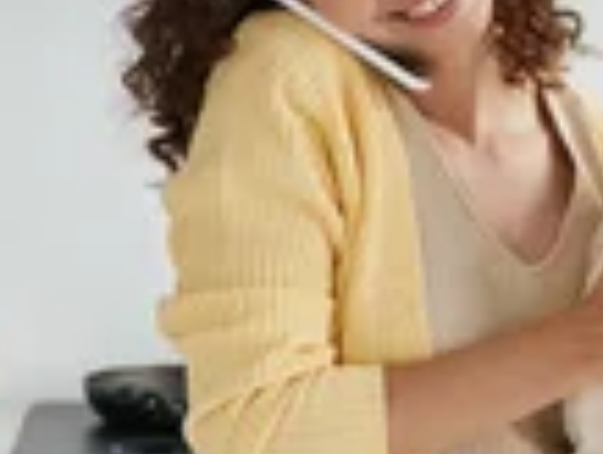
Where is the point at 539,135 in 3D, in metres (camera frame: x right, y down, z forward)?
(0.13, -0.05, 1.80)

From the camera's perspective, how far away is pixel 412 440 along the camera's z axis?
1.67 m

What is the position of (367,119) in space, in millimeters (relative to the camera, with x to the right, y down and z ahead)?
(35, -57, 1689)

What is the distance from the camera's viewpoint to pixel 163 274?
141 inches

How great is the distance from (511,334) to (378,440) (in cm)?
9

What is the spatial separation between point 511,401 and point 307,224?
14cm

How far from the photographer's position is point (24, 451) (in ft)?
10.5

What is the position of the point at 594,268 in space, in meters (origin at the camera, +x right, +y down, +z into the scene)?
(0.16, 0.02, 1.74)

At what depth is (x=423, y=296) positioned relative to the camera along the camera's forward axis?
5.63 feet

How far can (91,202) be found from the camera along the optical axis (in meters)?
3.57

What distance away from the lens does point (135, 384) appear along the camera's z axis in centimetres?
327

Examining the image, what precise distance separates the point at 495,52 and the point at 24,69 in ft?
6.01

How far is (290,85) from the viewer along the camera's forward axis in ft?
5.45

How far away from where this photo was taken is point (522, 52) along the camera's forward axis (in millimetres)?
1771

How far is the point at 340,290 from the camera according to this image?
170 centimetres
